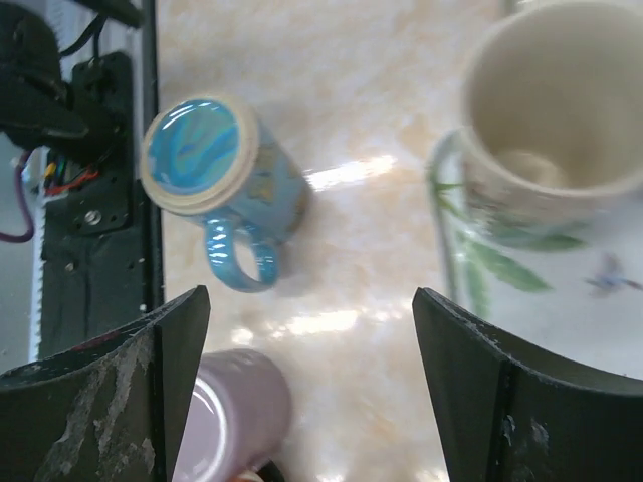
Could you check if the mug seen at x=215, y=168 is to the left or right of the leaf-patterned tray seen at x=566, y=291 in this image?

left

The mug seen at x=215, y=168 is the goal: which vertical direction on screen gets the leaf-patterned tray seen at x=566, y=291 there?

up

